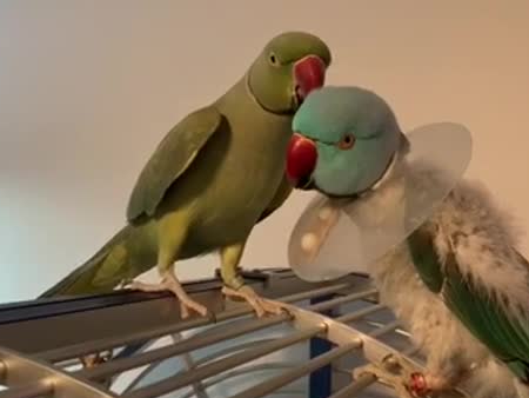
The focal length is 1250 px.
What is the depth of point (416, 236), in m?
0.617
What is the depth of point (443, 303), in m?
0.615
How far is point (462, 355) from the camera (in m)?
0.621
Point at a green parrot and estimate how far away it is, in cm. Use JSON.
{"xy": [212, 180], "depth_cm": 74.1}
